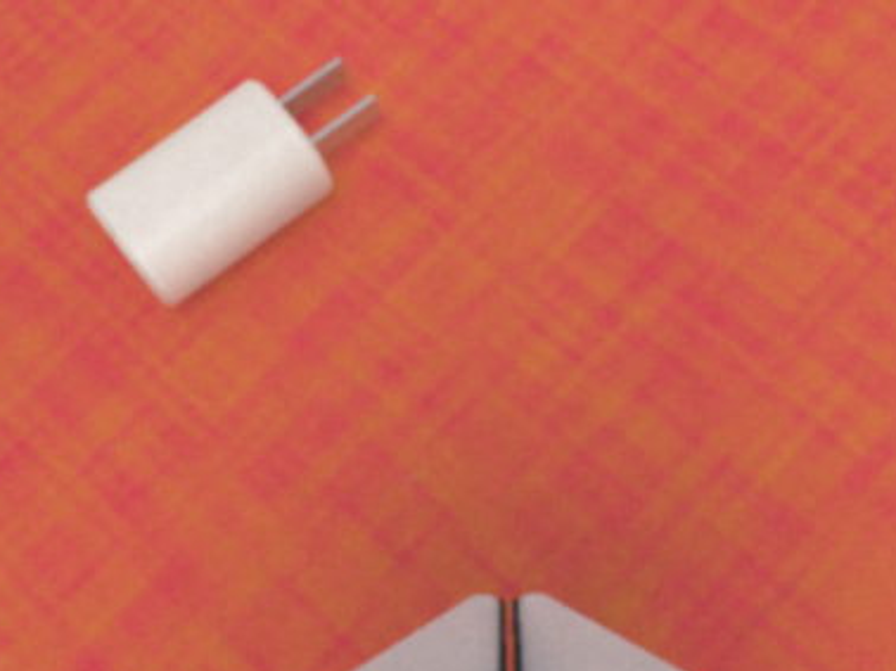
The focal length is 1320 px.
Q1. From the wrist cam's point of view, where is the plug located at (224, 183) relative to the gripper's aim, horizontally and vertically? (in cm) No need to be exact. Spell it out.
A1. Six centimetres to the left and five centimetres up.

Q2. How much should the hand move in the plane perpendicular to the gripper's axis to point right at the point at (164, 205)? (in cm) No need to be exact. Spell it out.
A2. Seven centimetres to the left and five centimetres up.

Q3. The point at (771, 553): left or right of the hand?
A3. Right.

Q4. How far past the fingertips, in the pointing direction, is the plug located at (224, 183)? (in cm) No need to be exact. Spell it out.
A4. Fourteen centimetres.

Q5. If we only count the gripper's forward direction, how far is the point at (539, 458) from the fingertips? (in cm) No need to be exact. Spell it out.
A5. Twelve centimetres.

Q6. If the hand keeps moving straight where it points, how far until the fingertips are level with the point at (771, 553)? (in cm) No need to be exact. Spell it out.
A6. Eleven centimetres.

